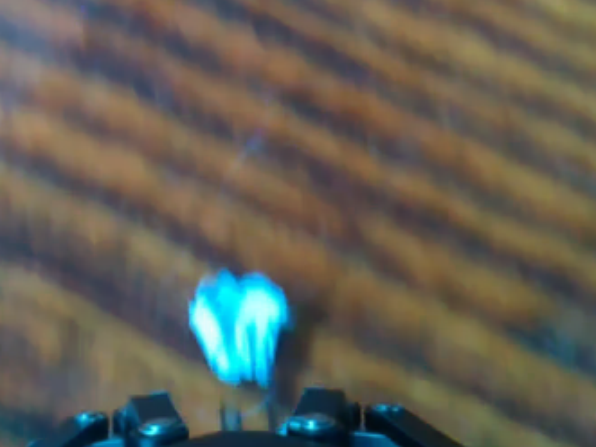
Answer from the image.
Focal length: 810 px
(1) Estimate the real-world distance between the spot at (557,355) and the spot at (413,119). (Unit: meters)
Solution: It's about 0.109 m.
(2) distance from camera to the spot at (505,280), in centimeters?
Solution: It's about 32.9 cm away.
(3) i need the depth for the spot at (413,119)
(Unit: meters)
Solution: Roughly 0.324 m.
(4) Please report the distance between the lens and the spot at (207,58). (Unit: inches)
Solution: Looks like 12.6 in.
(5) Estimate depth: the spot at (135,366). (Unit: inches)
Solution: 12.8 in.
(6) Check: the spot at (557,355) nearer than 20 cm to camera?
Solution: no
